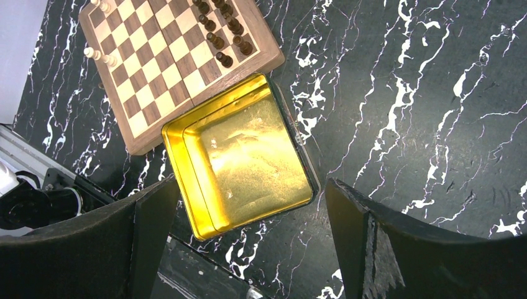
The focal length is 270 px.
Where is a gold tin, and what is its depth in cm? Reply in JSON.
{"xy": [242, 165], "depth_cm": 38.9}
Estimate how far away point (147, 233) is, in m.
0.11
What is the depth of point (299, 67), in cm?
36.4
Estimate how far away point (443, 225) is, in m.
0.30
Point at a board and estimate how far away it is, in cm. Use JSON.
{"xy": [167, 74], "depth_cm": 40.9}
